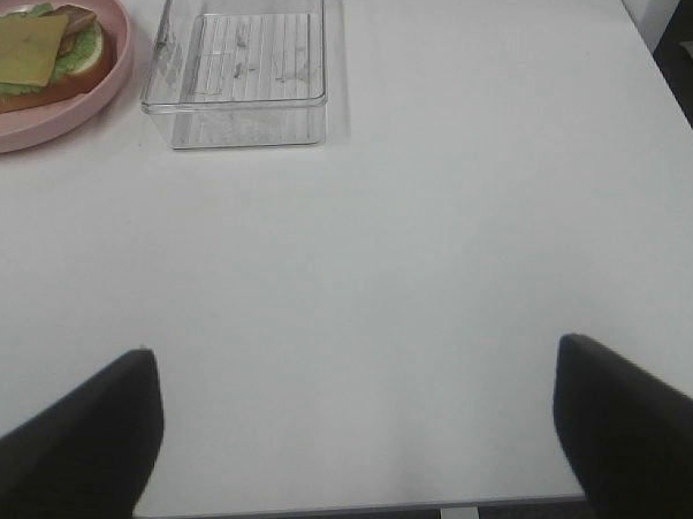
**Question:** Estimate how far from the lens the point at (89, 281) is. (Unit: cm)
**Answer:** 38.3 cm

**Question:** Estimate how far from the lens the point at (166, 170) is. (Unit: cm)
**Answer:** 43.2 cm

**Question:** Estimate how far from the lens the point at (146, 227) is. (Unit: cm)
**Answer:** 40.5 cm

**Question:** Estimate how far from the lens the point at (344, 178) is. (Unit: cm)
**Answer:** 42.2 cm

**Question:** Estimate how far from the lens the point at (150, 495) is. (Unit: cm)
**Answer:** 31.4 cm

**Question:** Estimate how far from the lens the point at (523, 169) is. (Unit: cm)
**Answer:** 42.1 cm

